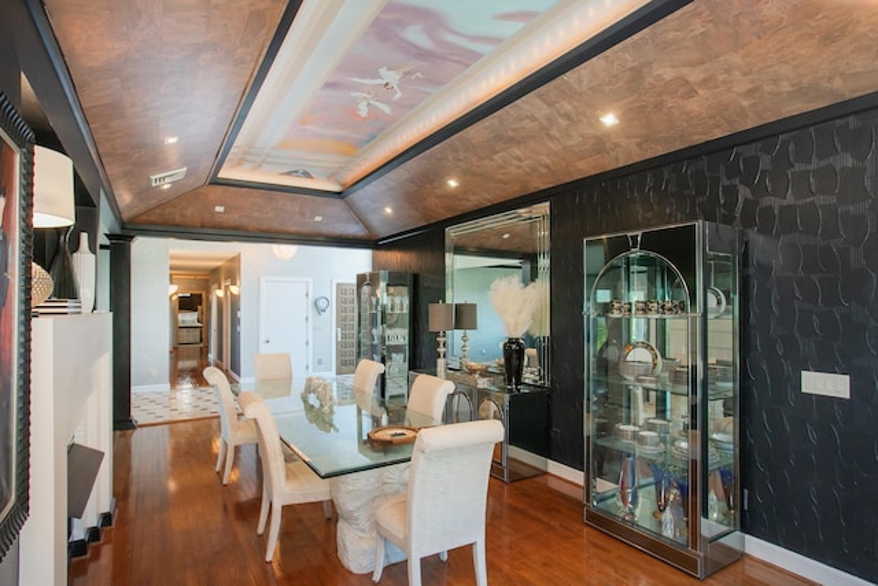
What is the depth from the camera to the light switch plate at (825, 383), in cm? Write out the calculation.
Edges: (800, 382), (850, 387)
Real span across the view ≈ 26.5 cm
Span in pixels = √((850 - 800)² + (387 - 382)²) = 50 px
Focal length ≈ 500 px
Depth = focal length · real span / span in pixels = 500 · 26.5 / 50 = 265.0 cm
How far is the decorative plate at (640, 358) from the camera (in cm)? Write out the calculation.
Edges: (618, 360), (662, 360)
Real span across the view ≈ 28.9 cm
Span in pixels = 662 - 618 = 44 px
Depth = focal length · real span / span in pixels = 500 · 28.9 / 44 = 328.4 cm
